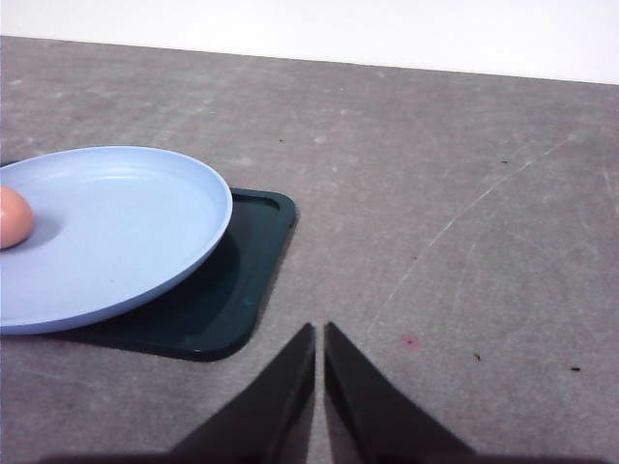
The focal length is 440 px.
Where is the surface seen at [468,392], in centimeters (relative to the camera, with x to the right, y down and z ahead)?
(7.8, 8.4, 22.8)

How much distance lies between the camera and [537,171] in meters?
0.42

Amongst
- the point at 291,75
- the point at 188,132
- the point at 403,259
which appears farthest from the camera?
the point at 291,75

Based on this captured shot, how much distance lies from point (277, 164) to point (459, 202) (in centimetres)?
17.0

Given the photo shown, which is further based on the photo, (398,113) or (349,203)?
(398,113)

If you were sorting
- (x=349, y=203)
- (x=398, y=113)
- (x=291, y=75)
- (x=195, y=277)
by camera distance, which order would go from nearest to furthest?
(x=195, y=277) < (x=349, y=203) < (x=398, y=113) < (x=291, y=75)

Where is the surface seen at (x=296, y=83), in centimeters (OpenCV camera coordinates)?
(-2.9, -20.2, 59.9)

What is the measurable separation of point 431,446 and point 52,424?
0.679ft

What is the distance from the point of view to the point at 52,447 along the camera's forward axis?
198mm

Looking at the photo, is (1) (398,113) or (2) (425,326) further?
(1) (398,113)

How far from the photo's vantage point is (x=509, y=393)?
228mm

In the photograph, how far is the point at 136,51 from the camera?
685mm

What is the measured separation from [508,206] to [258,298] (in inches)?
9.10

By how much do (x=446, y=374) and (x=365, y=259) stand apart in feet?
0.33

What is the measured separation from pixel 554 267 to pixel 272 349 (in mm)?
207

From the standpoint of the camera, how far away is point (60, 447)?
7.79 inches

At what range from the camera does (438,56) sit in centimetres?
64.8

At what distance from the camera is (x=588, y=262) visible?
0.32 m

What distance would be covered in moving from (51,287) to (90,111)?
11.96 inches

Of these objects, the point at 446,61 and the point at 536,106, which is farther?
the point at 446,61

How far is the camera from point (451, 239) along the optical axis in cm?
33.2

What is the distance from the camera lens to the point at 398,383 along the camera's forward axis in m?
0.23

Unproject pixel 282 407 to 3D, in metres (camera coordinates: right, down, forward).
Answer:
(-0.006, 0.031, 0.078)
